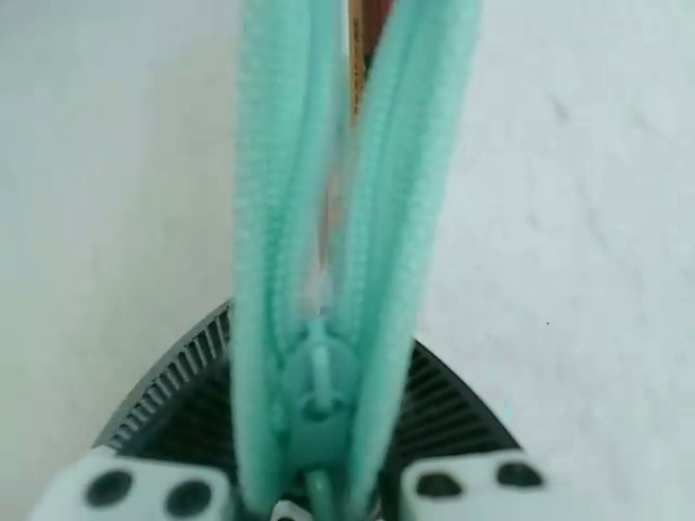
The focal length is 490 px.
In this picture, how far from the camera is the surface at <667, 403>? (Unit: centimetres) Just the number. 23.0
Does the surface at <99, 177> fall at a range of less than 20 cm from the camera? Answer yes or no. no
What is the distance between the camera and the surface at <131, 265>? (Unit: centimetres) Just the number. 31.0
